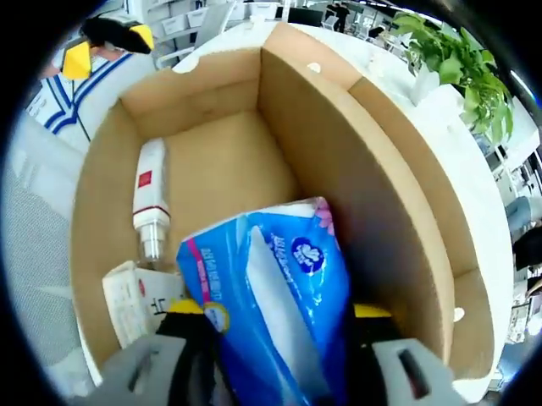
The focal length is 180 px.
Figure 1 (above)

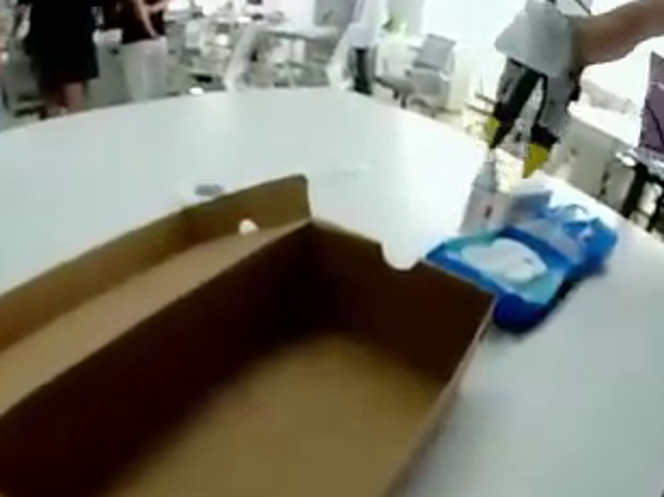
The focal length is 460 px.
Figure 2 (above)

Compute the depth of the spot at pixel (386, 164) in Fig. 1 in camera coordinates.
about 72 millimetres
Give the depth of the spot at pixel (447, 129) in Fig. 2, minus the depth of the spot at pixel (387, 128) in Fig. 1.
880 millimetres
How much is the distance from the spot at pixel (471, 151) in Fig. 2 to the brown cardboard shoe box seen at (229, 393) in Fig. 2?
about 787 millimetres
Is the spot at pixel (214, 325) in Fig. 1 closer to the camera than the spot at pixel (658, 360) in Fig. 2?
yes
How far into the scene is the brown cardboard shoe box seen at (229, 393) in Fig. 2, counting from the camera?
about 300 millimetres
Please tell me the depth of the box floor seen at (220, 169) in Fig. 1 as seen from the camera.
about 156 millimetres
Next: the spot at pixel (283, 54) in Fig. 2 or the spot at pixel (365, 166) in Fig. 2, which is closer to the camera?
the spot at pixel (365, 166) in Fig. 2
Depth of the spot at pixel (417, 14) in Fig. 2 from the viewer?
about 5217 millimetres
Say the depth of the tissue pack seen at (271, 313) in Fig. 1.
about 73 millimetres
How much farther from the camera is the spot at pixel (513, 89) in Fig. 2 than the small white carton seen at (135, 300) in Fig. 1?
412 millimetres
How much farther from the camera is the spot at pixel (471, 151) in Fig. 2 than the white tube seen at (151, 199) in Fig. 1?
812 millimetres
